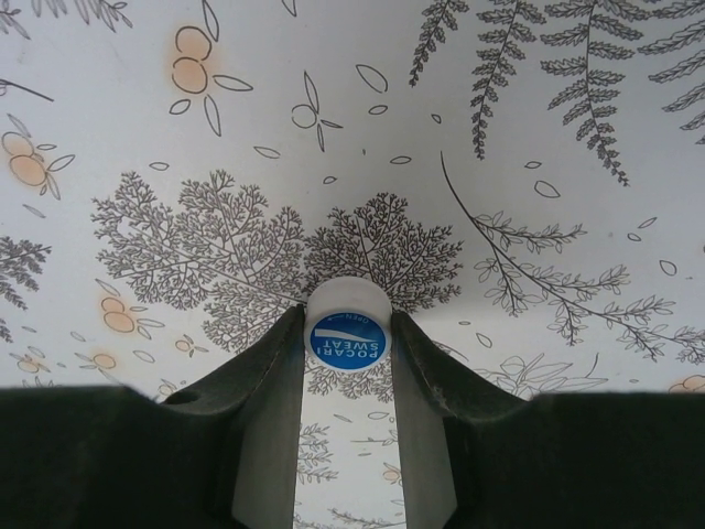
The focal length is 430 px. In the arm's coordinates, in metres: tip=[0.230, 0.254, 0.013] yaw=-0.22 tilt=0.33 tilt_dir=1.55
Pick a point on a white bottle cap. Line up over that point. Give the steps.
White bottle cap: at (348, 309)
Spot straight below the gripper: (349, 318)
Offset right in the image ≈ 0.001 m
Offset up in the image ≈ 0.010 m
Image right, in the arm's axes = (cos(yaw), sin(yaw)) = (cos(-0.22), sin(-0.22)) = (0.976, -0.218)
Image up, in the arm's axes = (-sin(yaw), cos(yaw)) = (0.218, 0.976)
Move = offset right × image right + offset up × image up = 0.001 × (0.976, -0.218) + 0.010 × (0.218, 0.976) = (0.003, 0.010) m
Goal = tip + move = (0.230, 0.254) + (0.003, 0.010) = (0.233, 0.264) m
Length of the move = √(0.003² + 0.010²) = 0.010 m
Already lined up (within 0.02 m)? 0.010 < 0.02, so yes
